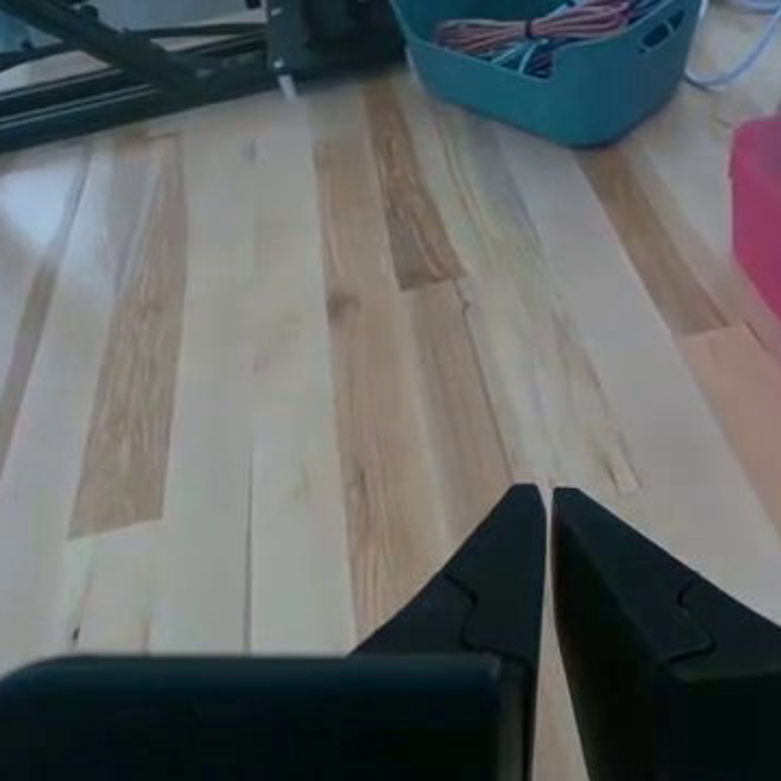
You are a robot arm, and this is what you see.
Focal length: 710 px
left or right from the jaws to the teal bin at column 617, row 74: Right.
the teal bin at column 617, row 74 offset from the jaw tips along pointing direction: 37.9cm.
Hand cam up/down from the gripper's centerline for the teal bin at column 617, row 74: Up.
